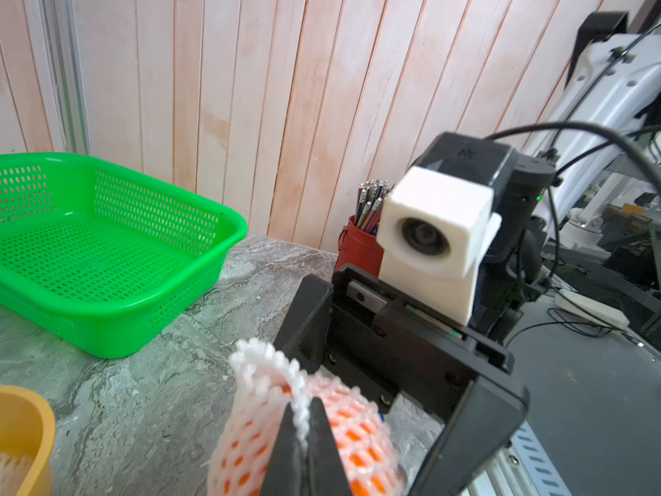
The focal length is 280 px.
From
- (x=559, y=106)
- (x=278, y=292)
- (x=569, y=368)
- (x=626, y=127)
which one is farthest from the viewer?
(x=569, y=368)

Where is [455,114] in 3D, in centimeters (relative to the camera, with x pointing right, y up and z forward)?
(24.0, 24.4, 57.5)

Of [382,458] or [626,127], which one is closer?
[382,458]

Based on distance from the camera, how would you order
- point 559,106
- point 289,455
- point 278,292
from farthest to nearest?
point 278,292 → point 559,106 → point 289,455

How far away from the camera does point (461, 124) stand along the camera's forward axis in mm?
583

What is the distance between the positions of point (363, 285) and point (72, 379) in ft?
0.969

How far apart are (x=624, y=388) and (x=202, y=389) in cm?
64.9

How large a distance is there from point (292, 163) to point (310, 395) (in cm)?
56.0

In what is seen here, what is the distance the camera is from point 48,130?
500 millimetres

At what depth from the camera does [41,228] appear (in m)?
0.388

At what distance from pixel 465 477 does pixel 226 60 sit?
2.091 feet

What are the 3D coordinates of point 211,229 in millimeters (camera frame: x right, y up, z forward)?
(-188, 27, 418)

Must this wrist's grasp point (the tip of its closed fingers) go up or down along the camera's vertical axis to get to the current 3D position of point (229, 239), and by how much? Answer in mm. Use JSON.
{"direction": "up", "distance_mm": 62}

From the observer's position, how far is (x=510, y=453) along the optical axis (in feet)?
1.056

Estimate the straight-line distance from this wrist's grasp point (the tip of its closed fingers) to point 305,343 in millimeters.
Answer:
41

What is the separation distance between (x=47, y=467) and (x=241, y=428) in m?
0.167

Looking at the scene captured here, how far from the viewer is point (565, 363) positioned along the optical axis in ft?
1.650

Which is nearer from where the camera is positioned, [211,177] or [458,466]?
[458,466]

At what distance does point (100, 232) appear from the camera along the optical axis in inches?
16.74

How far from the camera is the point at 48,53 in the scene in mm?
469

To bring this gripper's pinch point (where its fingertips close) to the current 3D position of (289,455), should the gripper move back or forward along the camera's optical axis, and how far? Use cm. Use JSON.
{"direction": "back", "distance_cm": 2.7}

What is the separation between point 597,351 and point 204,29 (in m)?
0.923

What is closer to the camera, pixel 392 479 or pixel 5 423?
pixel 392 479

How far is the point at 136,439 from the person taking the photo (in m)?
0.218

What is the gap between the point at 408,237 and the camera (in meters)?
0.095

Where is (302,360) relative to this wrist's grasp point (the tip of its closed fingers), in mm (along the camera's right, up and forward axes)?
(-5, 1, 41)

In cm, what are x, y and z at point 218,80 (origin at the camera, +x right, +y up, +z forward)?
(-22.4, 30.7, 53.3)
